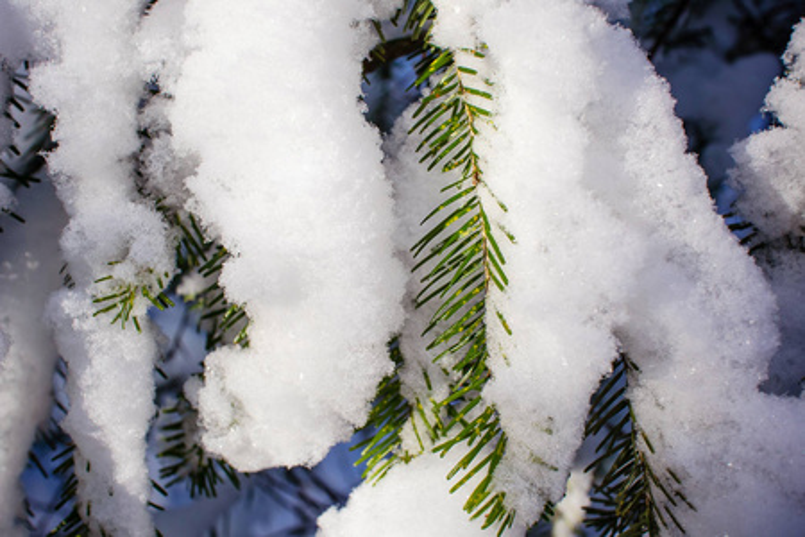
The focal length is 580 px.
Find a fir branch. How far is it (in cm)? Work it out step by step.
Pixel: (385, 423)
Edge pixels: (374, 480), (398, 340)
Size in pixels = √((398 - 374)² + (480 - 340)²) = 142 px
True size ≈ 6.5 cm
Depth = focal length × true size / size in pixels = 580 × 6.5 / 142 = 26.5 cm
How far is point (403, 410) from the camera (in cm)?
27.1
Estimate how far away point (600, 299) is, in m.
0.224
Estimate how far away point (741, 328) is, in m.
0.232
